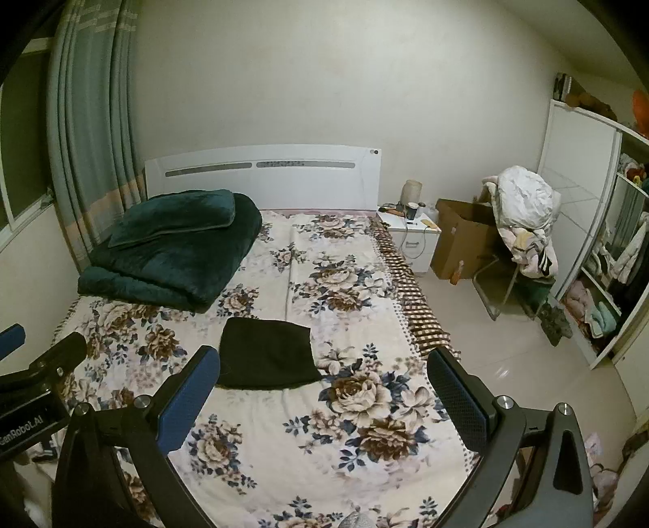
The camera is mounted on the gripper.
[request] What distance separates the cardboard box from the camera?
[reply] 1.62 meters
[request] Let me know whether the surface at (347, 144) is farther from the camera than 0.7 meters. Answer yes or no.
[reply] Yes
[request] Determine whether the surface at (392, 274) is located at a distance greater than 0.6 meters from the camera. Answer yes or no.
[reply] Yes
